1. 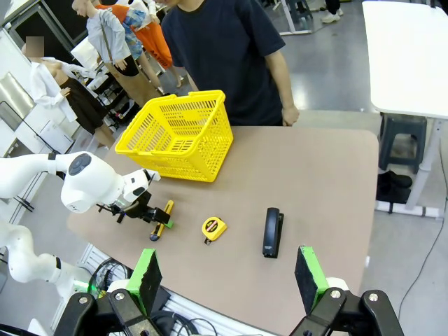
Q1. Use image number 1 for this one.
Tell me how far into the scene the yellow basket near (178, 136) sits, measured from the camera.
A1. Approximately 1.002m.

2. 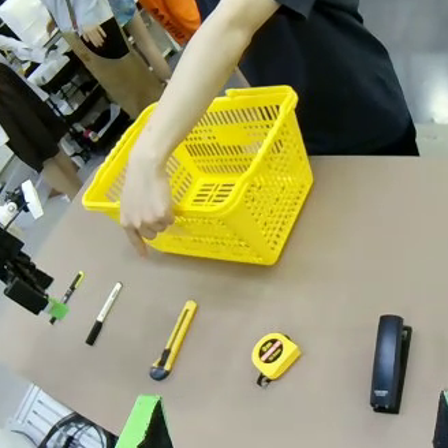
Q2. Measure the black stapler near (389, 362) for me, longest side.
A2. Around 0.120m, longest side.

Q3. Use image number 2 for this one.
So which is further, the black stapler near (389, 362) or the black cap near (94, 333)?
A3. That's the black cap.

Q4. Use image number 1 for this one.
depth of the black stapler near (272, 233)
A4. Around 0.574m.

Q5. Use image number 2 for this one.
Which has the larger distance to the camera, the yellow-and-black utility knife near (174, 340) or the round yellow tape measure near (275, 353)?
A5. The yellow-and-black utility knife is the farther one.

